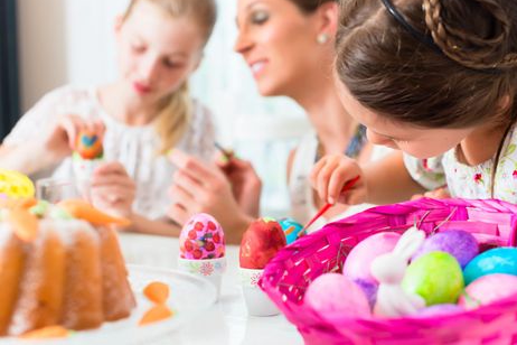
need width of the green easter egg at pixel x=434, y=278
Answer: 0.045 m
Looking at the white bunny figurine, how wide is it?
Answer: 0.042 m
How far does the camera sit from the white bunny figurine?
Answer: 0.846 m
What's the real length of the white bunny figurine, longest dimension?
Answer: 0.064 m
